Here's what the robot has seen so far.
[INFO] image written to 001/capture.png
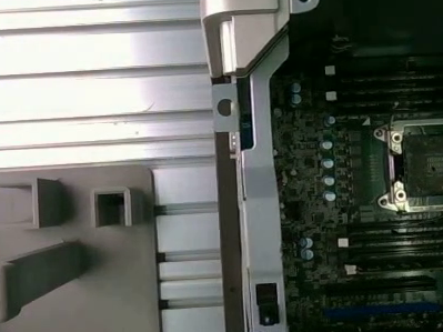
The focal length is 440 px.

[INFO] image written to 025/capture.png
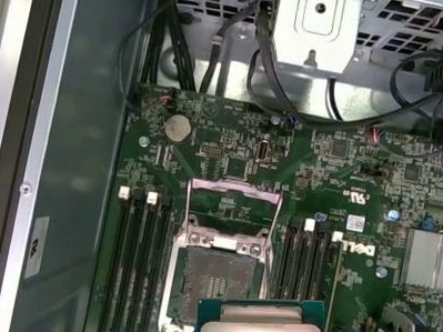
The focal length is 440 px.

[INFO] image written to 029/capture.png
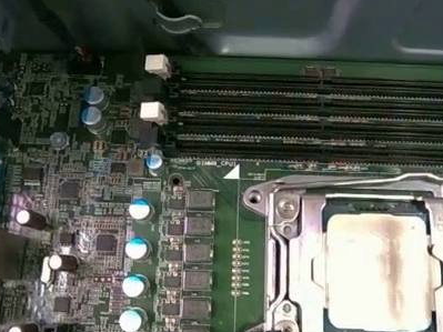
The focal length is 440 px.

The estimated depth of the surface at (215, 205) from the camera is 178 mm.
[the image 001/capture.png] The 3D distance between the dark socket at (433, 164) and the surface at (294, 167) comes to 113 mm.
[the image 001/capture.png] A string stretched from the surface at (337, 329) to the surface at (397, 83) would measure 199 mm.
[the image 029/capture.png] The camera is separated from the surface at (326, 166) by 180 mm.
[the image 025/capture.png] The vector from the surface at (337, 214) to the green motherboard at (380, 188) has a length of 38 mm.
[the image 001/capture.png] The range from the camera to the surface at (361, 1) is 236 mm.
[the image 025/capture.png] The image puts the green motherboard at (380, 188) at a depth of 331 mm.
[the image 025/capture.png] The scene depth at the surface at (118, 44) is 290 mm.
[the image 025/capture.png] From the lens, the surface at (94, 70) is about 253 mm away.
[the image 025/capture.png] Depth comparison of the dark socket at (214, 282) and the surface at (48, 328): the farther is the dark socket at (214, 282).
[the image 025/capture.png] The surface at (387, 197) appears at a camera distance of 330 mm.
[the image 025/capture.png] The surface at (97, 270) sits 329 mm from the camera.
